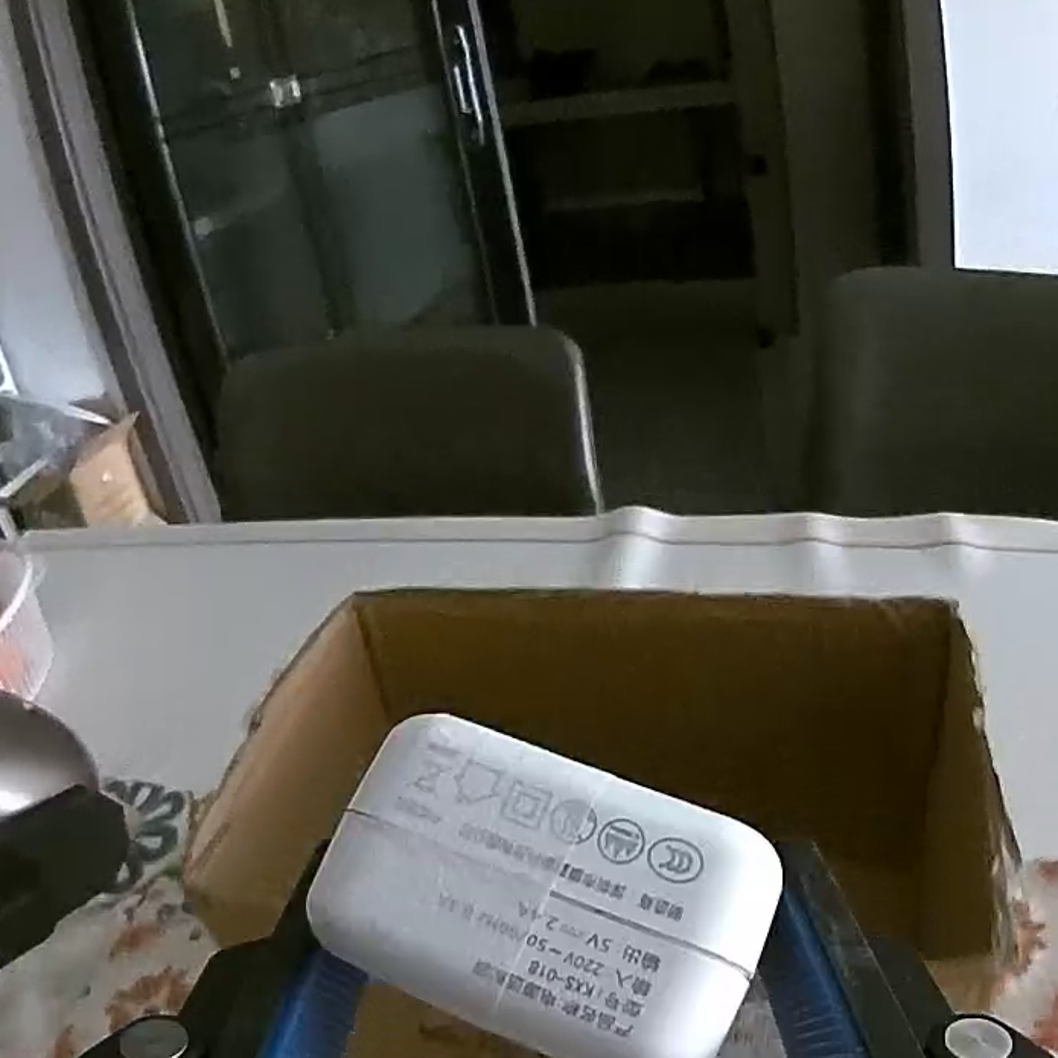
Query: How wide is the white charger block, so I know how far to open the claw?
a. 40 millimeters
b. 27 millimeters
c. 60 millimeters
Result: b
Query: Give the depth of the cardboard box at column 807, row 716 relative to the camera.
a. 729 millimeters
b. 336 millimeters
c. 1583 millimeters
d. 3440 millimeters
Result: b
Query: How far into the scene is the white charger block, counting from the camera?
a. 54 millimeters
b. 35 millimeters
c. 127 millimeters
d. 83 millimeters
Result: d
